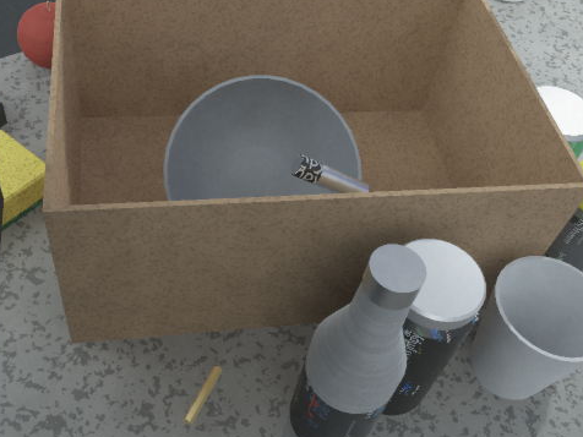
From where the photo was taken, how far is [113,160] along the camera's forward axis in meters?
0.672

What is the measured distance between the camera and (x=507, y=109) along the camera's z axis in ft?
1.972

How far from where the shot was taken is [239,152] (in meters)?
0.629

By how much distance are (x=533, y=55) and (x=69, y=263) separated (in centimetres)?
66.5

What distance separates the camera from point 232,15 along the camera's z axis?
63.4 cm

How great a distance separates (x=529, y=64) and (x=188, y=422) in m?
0.621

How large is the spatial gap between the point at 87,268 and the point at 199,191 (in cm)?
16.0

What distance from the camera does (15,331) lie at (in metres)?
0.552

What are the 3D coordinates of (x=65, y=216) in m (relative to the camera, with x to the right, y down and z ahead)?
(-0.141, -0.002, 0.426)

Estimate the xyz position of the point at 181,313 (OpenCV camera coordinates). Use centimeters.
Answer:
(-8.7, 7.5, 54.5)

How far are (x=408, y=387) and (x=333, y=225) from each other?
132 millimetres

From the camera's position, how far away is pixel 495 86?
619mm

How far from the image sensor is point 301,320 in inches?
23.09

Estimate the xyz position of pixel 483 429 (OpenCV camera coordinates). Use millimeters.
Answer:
(153, 168, 557)

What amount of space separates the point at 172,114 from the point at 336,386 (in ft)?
1.325

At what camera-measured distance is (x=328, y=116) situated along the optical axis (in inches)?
23.69

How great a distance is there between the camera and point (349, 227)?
0.489 meters
